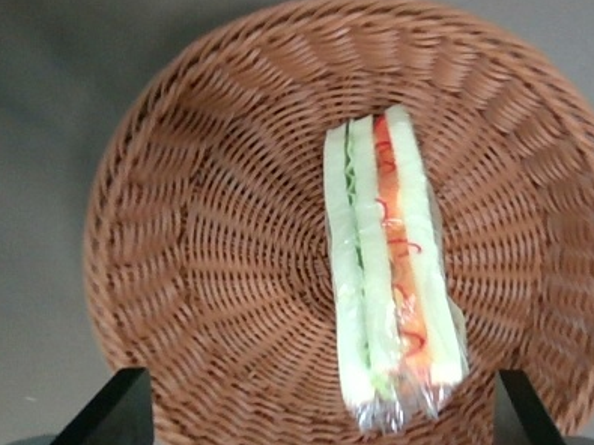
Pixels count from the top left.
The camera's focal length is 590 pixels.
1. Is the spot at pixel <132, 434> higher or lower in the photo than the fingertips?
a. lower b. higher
a
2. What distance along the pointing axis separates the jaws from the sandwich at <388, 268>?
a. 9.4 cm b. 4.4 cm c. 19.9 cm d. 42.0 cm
a
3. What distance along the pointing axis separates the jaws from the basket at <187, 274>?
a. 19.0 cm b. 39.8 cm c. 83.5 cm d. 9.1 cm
a
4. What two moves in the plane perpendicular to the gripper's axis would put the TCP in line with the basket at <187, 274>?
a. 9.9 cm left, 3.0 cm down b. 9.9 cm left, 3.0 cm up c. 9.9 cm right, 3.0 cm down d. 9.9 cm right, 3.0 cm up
a
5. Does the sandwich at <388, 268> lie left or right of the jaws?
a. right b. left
a
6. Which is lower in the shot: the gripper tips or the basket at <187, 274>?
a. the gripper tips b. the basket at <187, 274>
a
